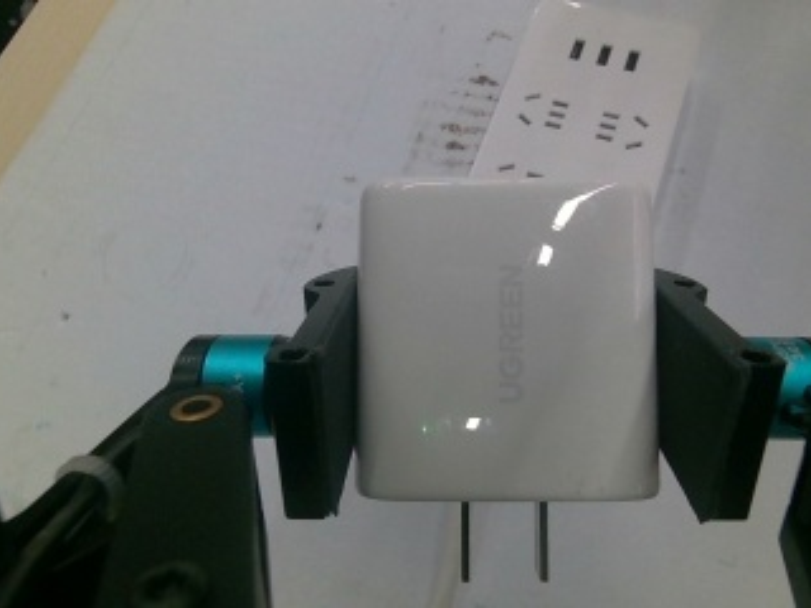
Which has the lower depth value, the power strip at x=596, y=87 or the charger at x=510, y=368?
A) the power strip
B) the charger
B)
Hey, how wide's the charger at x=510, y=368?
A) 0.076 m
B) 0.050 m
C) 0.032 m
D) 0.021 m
B)
